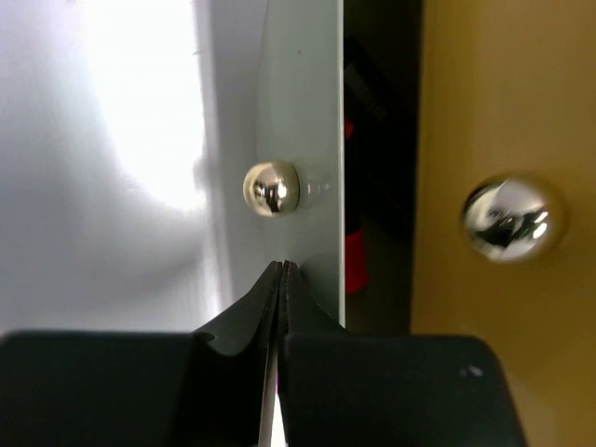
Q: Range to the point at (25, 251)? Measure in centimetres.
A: The camera is 15.9 centimeters from the point at (25, 251).
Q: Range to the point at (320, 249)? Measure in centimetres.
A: The camera is 12.4 centimeters from the point at (320, 249).
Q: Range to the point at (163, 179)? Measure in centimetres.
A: The camera is 17.9 centimeters from the point at (163, 179).
